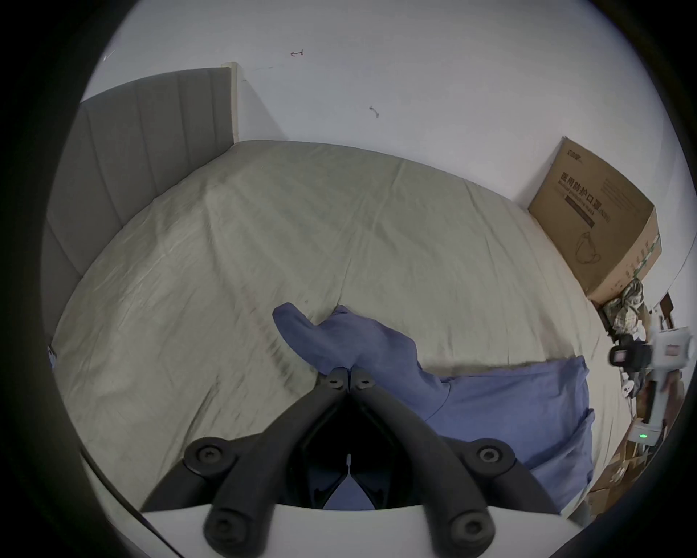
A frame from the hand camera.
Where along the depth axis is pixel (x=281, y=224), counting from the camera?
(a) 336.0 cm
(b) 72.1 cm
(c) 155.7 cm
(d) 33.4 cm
d
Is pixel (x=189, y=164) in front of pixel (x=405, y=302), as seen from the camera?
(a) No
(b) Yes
a
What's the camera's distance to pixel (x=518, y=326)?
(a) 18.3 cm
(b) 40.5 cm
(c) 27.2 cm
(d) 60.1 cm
c
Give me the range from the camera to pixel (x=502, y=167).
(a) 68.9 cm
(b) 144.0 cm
a
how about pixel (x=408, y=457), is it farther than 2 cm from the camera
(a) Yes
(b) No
a
